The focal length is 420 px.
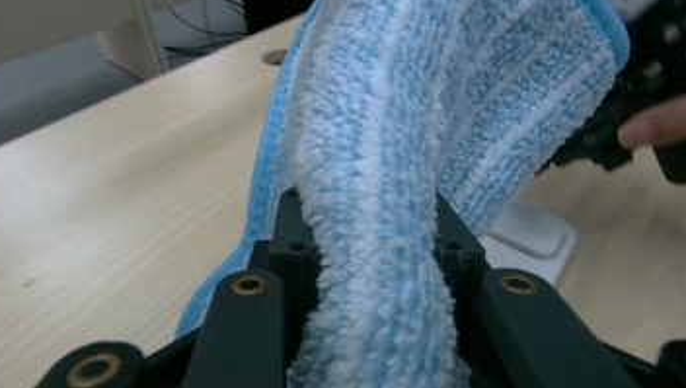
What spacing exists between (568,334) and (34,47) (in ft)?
5.641

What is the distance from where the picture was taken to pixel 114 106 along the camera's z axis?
466 mm

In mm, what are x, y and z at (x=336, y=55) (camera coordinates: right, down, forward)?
(-2, -35, 106)

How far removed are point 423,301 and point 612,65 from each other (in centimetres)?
12.8

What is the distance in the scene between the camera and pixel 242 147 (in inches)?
15.92

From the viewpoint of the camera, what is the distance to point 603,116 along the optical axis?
25.9cm

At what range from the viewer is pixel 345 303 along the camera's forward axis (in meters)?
0.077

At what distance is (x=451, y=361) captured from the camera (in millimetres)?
76

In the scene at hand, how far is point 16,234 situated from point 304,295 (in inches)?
13.74

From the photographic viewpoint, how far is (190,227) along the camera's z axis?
1.074ft

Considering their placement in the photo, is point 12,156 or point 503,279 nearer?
point 503,279

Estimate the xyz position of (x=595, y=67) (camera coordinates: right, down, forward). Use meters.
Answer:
(0.088, -0.044, 0.151)

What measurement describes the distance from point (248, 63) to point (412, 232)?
0.506 m

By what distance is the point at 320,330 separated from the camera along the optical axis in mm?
77

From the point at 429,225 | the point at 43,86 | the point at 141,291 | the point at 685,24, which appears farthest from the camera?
the point at 43,86

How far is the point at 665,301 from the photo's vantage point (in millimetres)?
280

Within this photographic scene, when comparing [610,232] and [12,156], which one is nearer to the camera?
[610,232]

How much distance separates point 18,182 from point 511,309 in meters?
0.442

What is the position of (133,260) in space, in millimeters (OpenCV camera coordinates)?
(-154, 49, 303)

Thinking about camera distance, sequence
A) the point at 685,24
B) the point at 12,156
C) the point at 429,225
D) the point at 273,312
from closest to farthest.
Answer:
the point at 273,312 → the point at 429,225 → the point at 685,24 → the point at 12,156

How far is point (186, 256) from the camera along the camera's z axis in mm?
306

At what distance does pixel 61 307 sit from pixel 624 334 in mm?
359

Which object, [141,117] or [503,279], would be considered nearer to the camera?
[503,279]
